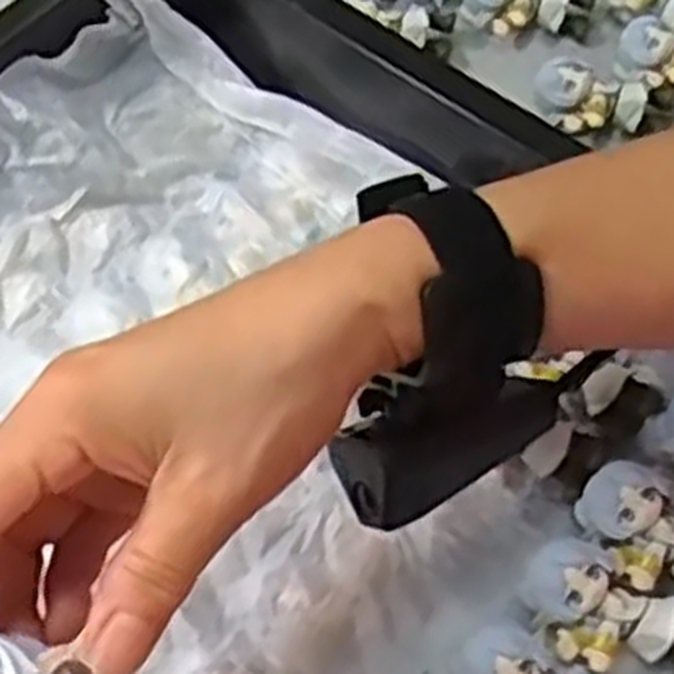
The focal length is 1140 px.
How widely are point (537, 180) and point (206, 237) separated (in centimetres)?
18.3

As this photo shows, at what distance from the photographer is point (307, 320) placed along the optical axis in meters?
0.287

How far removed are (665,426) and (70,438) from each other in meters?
0.212

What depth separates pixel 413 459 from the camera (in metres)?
0.327

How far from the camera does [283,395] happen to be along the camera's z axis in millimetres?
280

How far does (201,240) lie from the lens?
456mm

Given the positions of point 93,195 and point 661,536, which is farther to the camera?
point 93,195

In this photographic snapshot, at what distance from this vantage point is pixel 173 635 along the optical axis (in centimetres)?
37.9

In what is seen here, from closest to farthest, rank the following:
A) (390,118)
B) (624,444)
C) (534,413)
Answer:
(534,413), (624,444), (390,118)

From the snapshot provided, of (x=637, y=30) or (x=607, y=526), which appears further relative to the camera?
(x=637, y=30)

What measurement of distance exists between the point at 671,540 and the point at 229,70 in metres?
0.259

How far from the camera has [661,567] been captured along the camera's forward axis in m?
0.356

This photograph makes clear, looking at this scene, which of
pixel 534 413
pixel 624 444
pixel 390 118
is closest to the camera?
pixel 534 413

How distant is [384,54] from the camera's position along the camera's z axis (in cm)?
42.1

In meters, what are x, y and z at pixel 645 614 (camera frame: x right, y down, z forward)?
(0.097, 0.087, 0.352)

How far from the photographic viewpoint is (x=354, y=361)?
291mm

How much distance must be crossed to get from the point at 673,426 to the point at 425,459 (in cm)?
10.8

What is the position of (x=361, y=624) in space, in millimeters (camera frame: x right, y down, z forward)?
(8, 95, 377)

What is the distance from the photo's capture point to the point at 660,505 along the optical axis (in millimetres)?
363

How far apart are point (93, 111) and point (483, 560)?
0.238 m

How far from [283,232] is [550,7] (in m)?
0.160

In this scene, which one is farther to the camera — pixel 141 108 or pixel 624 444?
pixel 141 108

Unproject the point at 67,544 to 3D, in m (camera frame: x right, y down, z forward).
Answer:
(-0.073, 0.056, 0.314)
